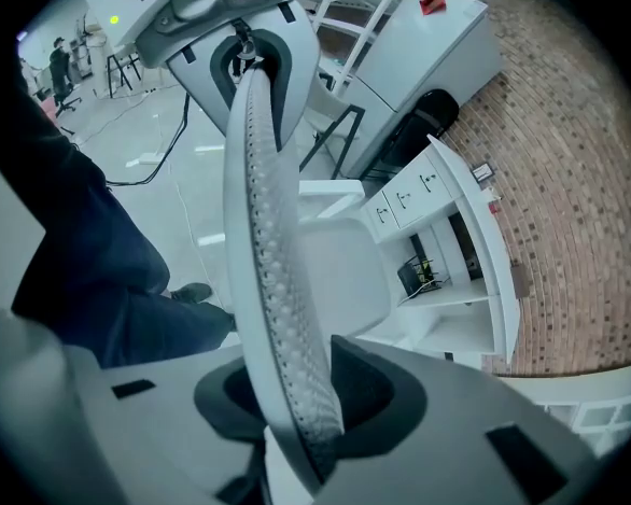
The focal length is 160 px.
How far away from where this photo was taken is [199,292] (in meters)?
0.662

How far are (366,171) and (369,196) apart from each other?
0.219 meters

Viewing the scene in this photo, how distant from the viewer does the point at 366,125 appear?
911mm

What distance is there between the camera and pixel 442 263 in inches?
44.75

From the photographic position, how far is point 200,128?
3.190 feet

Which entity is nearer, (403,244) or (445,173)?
(445,173)

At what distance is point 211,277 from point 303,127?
1.544 metres

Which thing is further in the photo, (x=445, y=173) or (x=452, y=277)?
(x=452, y=277)

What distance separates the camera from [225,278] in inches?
29.75

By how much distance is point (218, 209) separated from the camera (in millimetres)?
846

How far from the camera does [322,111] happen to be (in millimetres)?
669

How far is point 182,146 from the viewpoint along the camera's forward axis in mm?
870

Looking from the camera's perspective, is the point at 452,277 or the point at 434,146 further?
the point at 452,277

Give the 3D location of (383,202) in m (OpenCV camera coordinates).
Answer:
(0.464, -0.338, 1.039)

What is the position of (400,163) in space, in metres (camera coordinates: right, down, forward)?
(0.648, -0.687, 1.084)

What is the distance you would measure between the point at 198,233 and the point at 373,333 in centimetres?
123.3

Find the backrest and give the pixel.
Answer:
(265,243)

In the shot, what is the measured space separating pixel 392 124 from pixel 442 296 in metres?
1.133
